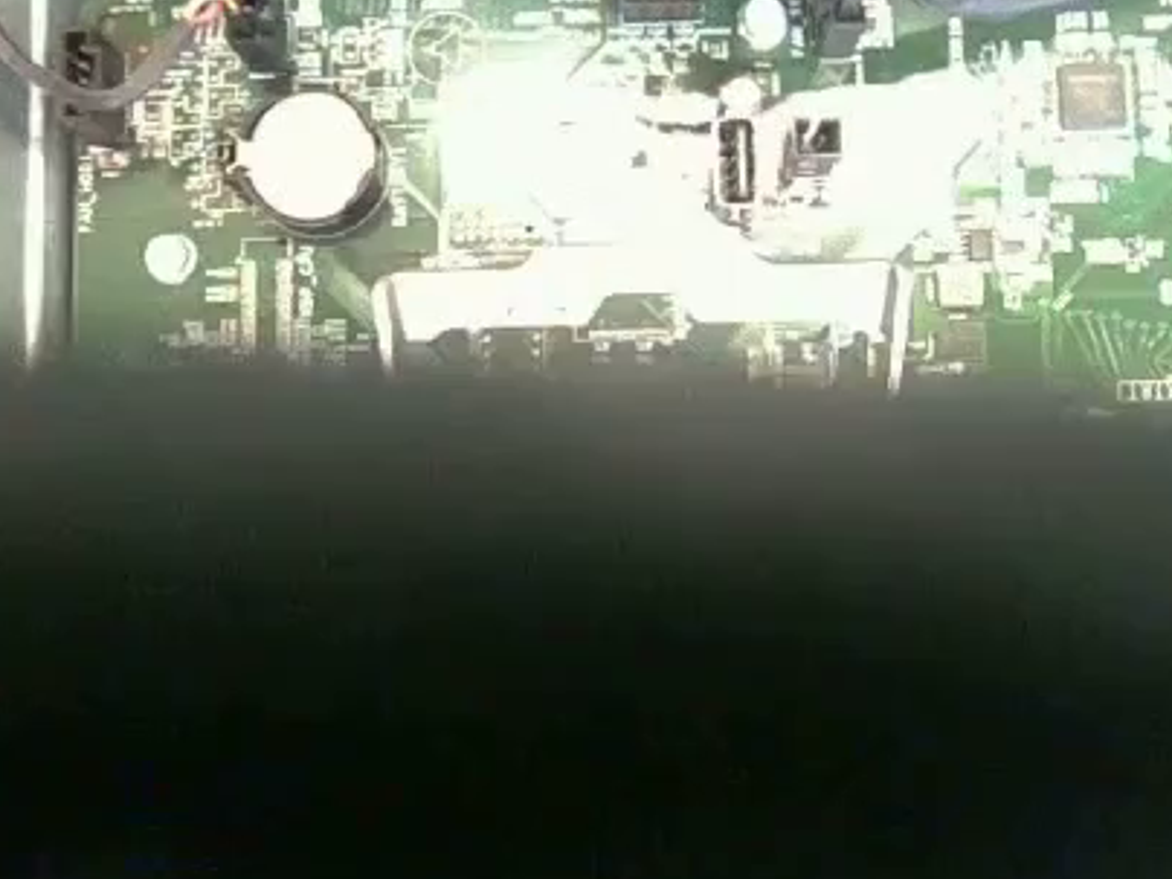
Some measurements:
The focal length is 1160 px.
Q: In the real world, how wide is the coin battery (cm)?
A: 2.2 centimetres
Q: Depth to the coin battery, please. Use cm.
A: 17.7 centimetres
